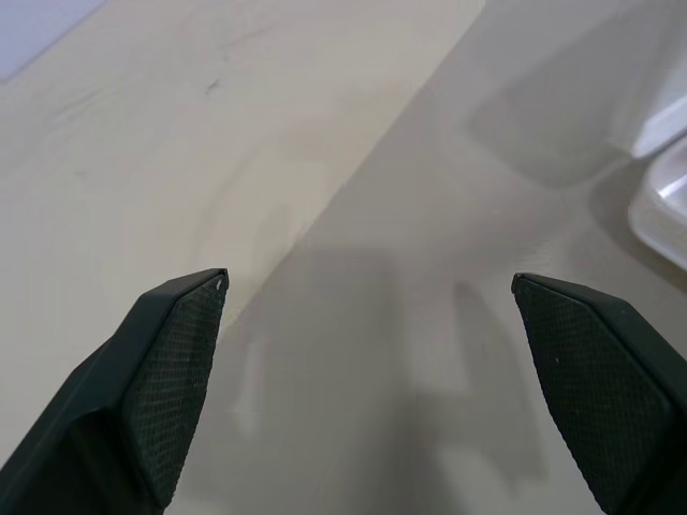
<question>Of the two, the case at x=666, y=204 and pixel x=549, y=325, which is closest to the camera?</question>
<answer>Pixel x=549, y=325</answer>
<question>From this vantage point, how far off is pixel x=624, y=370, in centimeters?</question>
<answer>About 6.4 cm</answer>
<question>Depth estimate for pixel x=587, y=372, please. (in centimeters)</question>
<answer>About 7.2 cm</answer>
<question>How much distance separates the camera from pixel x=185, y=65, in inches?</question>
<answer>About 11.7 in</answer>
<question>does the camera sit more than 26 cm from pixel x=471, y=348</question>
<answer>No</answer>
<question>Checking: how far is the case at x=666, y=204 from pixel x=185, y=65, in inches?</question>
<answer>About 11.7 in</answer>
